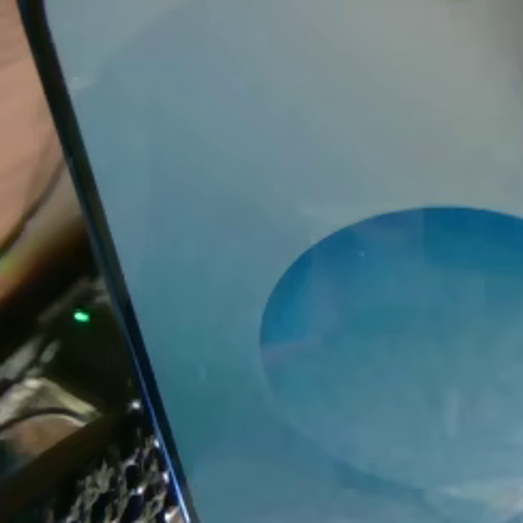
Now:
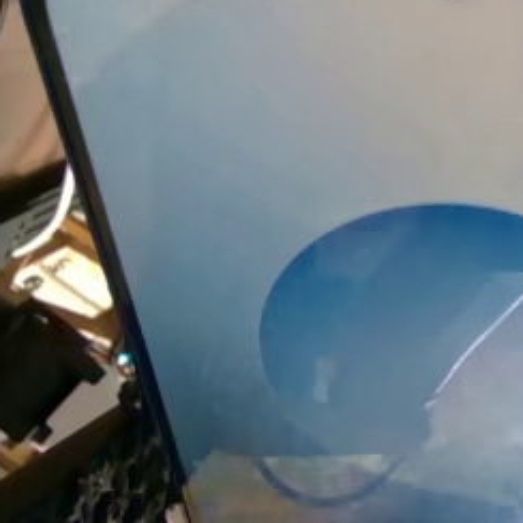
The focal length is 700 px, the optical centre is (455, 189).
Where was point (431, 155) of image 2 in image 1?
moved
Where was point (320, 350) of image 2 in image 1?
moved
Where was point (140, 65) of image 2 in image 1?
moved
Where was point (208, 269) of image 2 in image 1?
moved
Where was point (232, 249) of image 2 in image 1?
moved
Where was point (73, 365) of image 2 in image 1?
hidden
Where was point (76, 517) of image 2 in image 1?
on the gripper
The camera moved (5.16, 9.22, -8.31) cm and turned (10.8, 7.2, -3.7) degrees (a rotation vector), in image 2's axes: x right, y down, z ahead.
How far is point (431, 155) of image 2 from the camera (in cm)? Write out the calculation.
In image 1: it moved, so can't triangulate
Estimated depth ≈ 7.0 cm
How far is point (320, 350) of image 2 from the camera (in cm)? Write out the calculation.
In image 1: it moved, so can't triangulate
Estimated depth ≈ 8.4 cm
